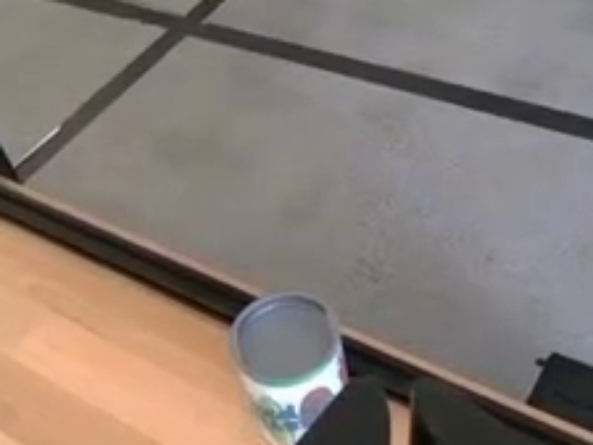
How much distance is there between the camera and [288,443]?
1.731ft

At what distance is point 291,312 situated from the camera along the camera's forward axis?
1.654 ft

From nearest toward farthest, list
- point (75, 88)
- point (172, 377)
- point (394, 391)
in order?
point (394, 391) < point (172, 377) < point (75, 88)

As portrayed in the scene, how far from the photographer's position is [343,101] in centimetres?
215.1

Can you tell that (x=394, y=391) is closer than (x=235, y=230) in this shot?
Yes

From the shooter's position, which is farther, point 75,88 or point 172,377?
point 75,88

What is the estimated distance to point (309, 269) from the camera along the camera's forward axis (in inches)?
69.90

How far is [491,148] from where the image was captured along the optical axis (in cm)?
195.4

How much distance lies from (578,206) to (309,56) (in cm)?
86.3

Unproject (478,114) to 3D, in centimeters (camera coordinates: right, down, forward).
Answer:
(43.4, -25.5, 204.7)

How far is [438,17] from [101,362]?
194.0cm

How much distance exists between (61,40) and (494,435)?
2.611m

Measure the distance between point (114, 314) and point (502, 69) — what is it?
170.8 cm

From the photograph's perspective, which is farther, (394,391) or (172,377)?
(172,377)

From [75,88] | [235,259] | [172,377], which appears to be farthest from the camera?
[75,88]

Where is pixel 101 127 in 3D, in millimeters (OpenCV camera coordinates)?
(-498, -239, 2215)

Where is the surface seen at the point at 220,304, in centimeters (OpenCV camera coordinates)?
(-5.4, 5.9, 60.9)

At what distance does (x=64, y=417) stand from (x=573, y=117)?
1673 millimetres

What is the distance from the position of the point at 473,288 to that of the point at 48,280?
1.155 metres

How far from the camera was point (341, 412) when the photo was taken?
91mm

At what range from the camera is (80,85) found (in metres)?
2.365

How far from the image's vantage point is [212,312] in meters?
0.614

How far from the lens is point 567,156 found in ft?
6.252
